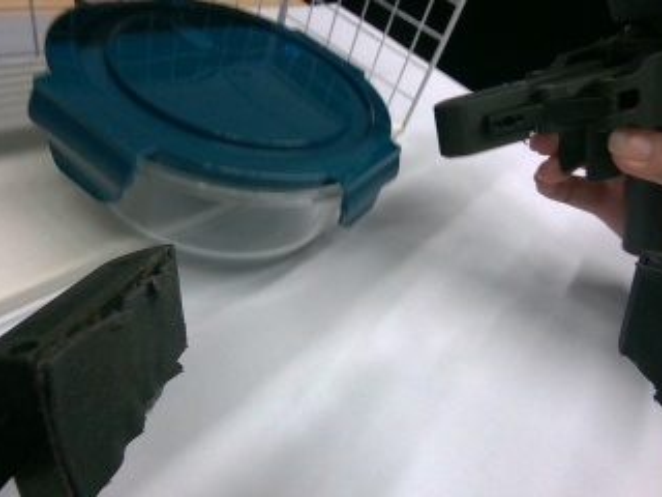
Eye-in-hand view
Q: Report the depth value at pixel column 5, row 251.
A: 0.190 m
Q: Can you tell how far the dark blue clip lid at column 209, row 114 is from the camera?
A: 0.199 m
